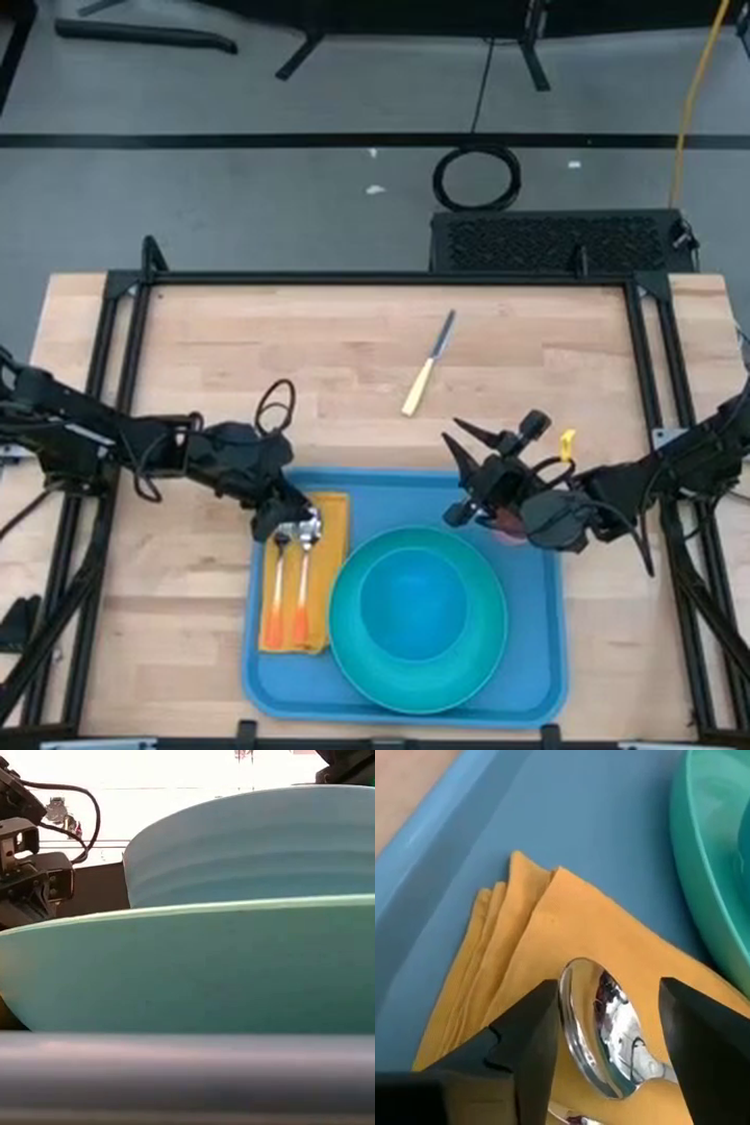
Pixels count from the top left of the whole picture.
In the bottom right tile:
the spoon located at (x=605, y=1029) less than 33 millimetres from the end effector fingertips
yes
